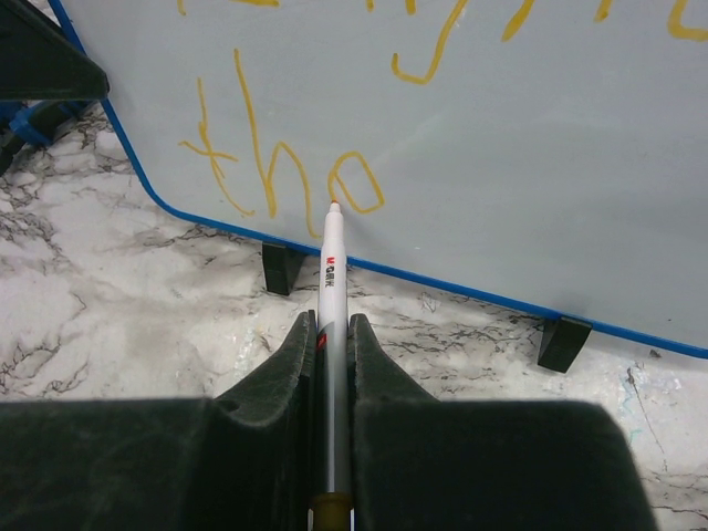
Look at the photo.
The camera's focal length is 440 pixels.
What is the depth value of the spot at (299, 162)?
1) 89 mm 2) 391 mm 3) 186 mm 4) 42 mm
3

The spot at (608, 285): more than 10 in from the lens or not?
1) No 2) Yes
1

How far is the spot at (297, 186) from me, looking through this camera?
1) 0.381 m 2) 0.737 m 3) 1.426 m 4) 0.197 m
4

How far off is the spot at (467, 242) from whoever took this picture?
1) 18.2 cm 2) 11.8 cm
1

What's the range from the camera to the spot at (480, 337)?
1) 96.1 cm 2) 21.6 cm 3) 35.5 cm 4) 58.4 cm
2

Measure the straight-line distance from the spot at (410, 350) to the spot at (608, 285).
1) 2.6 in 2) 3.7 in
2

